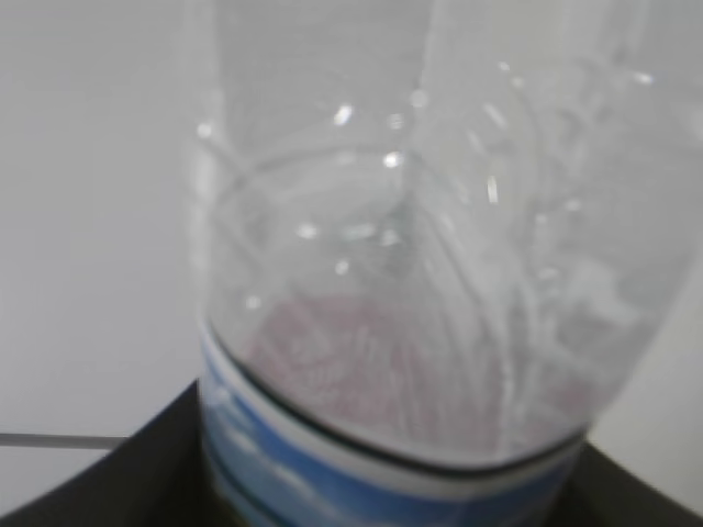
Ranking point (604, 501) and point (124, 203) by depth, the farther comes out as point (124, 203).
The estimated depth of point (180, 332) from the camera is 35.3 cm.
The depth of point (144, 432) is 8.7 cm.
The z-distance from the camera to point (191, 501) is 8.7 cm.
